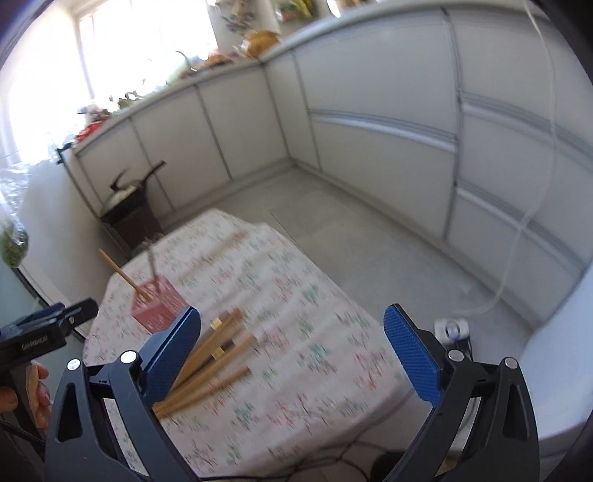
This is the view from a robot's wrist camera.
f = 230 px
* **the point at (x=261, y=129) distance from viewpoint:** 1246 millimetres
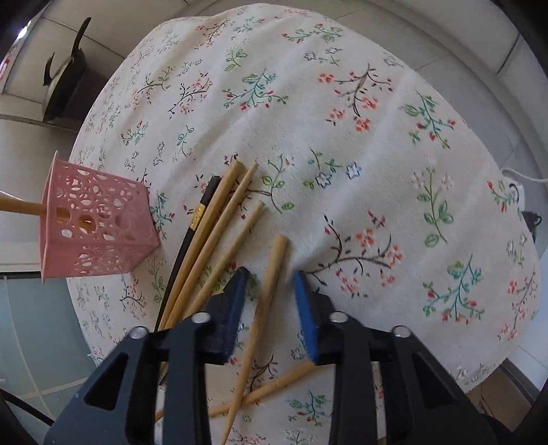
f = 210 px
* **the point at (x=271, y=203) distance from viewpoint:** 130 millimetres
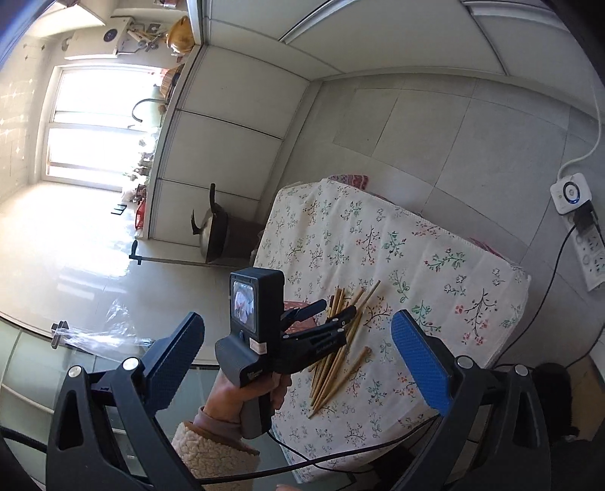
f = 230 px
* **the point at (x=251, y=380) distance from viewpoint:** 195 millimetres
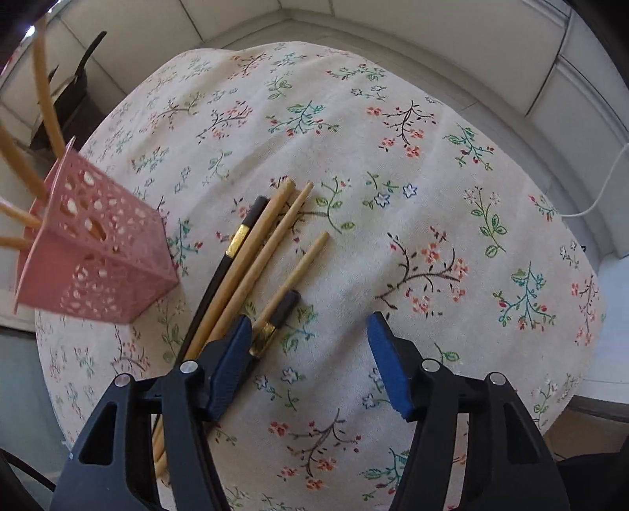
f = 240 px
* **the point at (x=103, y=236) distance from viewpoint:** 89 millimetres
